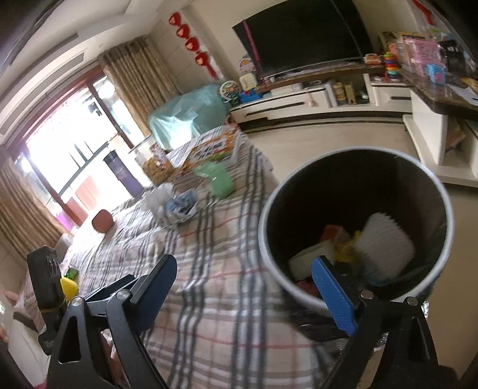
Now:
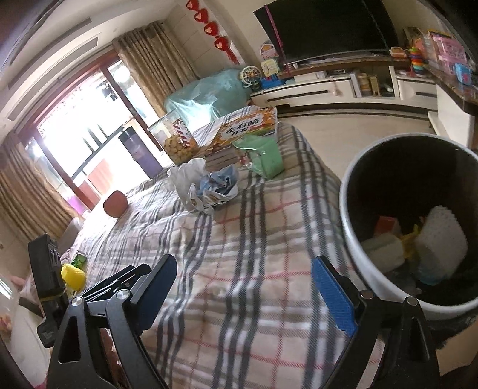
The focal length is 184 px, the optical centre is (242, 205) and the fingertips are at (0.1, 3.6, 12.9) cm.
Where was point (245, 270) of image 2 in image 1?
[197, 272]
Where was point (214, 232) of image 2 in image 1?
[178, 244]
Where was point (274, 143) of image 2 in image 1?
[224, 169]
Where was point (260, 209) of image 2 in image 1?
[211, 225]
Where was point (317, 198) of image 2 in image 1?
[249, 215]
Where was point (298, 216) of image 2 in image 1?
[235, 229]
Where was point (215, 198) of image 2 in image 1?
[178, 216]
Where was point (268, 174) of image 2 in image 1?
[220, 195]
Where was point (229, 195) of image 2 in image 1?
[189, 214]
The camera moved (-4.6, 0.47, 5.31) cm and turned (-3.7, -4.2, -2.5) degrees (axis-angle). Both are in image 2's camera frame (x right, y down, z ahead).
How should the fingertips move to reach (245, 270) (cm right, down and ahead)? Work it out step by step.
Same point in image 1: (197, 272)
Lens distortion: too large to triangulate
Depth: about 16.7 cm
Right of the camera: about 0.3 cm
Down from the camera: about 6.1 cm
From the fingertips = (right, down, depth) - fingertips = (0.3, 6.1, 16.7) - (0.1, 3.6, 12.9) = (0.2, 2.5, 3.8) cm
Would closing now pinch that exact spot? no
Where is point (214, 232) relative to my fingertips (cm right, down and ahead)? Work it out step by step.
Same point in image 1: (178, 244)
Lens distortion: too large to triangulate
Depth: about 22.5 cm
Right of the camera = (x - centre x) * depth / focal length = (214 - 242) * 22.5 / 184 = -3.4 cm
Down from the camera = (y - centre y) * depth / focal length = (232 - 205) * 22.5 / 184 = 3.3 cm
From the fingertips = (right, down, depth) - fingertips = (-3.4, 3.3, 22.5) - (0.1, 3.6, 12.9) = (-3.5, -0.3, 9.6) cm
Would closing now pinch that exact spot? no
